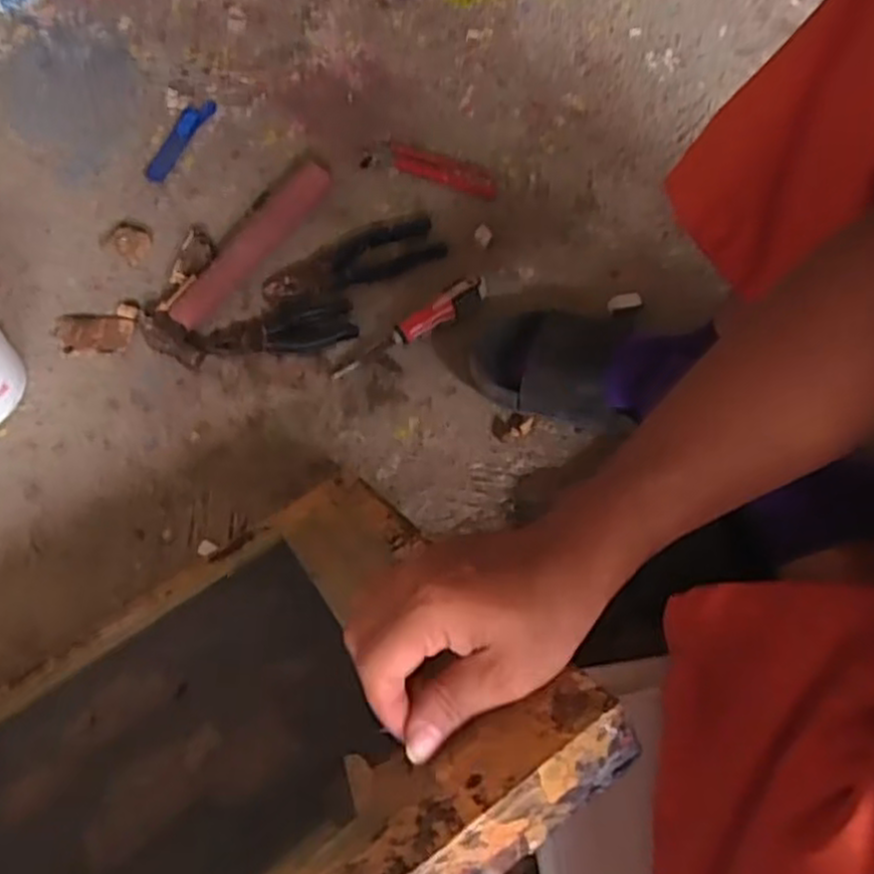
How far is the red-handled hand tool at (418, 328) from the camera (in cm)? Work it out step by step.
Opposite edges: (335, 380), (485, 282)
Actual span across the view ≈ 17.9 cm
Span in pixels = √((485 − 335)² + (380 − 282)²) = 179 px
Focal length ≈ 750 px
Distance = focal length × actual span ÷ span in pixels = 750 × 17.9 ÷ 179 = 75.0 cm
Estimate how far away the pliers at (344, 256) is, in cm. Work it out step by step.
Opposite edges: (263, 297), (432, 230)
Actual span across the view ≈ 19.2 cm
Span in pixels = √((432 − 263)² + (297 − 230)²) = 182 px
Distance = focal length × actual span ÷ span in pixels = 750 × 19.2 ÷ 182 = 79.1 cm
